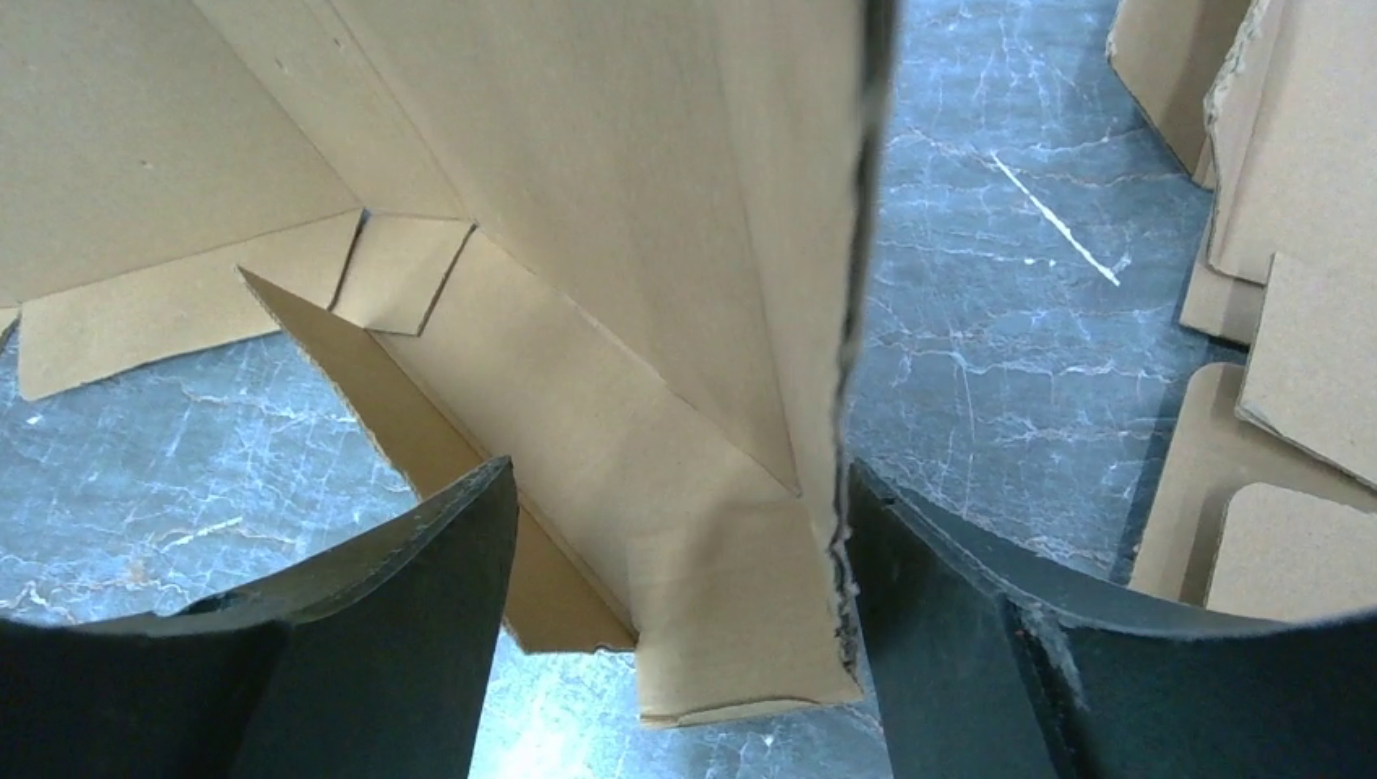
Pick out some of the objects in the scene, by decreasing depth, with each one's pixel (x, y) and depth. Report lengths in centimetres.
- flat cardboard piece: [83, 335]; 32.0 cm
- flat cardboard piece: [397, 270]; 29.2 cm
- flat cardboard piece: [133, 137]; 27.3 cm
- flat cardboard piece: [302, 52]; 23.9 cm
- flat cardboard piece: [619, 468]; 23.3 cm
- flat cardboard piece: [1294, 122]; 23.1 cm
- flat cardboard piece: [1168, 55]; 22.8 cm
- flat cardboard piece: [1215, 304]; 21.3 cm
- flat cardboard piece: [1213, 453]; 18.8 cm
- flat cardboard piece: [551, 606]; 18.5 cm
- flat cardboard piece: [1311, 380]; 18.3 cm
- flat cardboard piece: [1283, 555]; 16.9 cm

